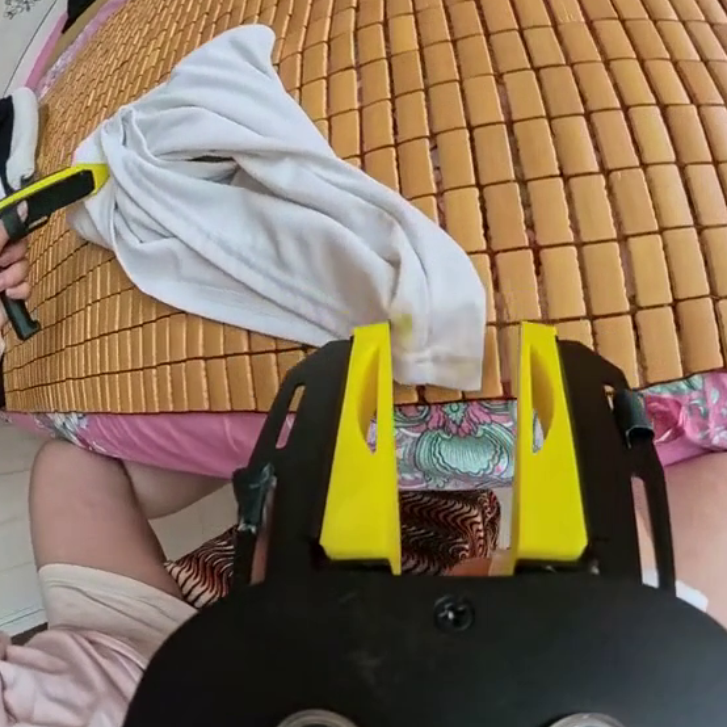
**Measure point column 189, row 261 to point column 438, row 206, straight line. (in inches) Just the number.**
7.6

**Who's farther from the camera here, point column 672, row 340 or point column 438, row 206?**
point column 438, row 206

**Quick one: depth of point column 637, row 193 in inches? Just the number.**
5.8

